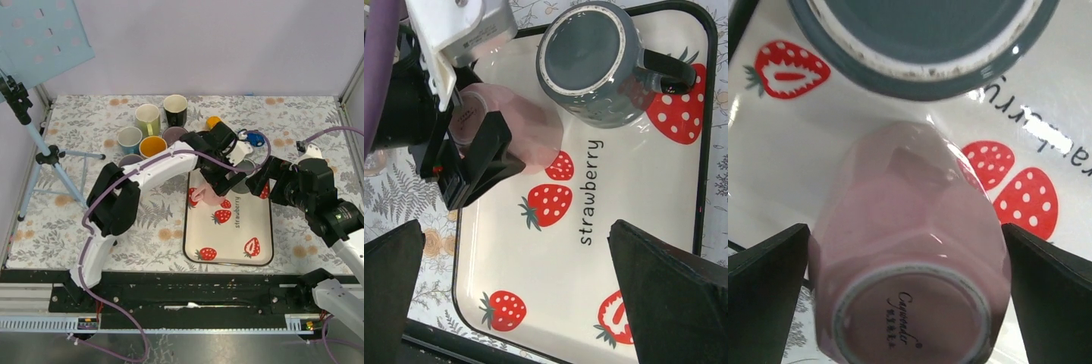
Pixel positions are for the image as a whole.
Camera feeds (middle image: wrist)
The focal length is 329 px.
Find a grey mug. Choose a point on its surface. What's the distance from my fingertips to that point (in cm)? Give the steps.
Where the fingertips would meet: pixel (515, 226), depth ≈ 14.9 cm
Grey mug: pixel (588, 60), depth ≈ 25.3 cm
Ahead = object depth - fingertip depth = 25.3 - 14.9 = 10.4 cm
Right of the fingertips ≈ 5.6 cm
Down from the fingertips ≈ -11.5 cm
Distance = √(ahead² + right² + down²) = √(10.4² + 5.6² + (-11.5)²) = 16.5 cm
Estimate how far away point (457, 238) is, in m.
0.412
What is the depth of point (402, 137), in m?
0.220
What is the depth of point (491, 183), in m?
0.285
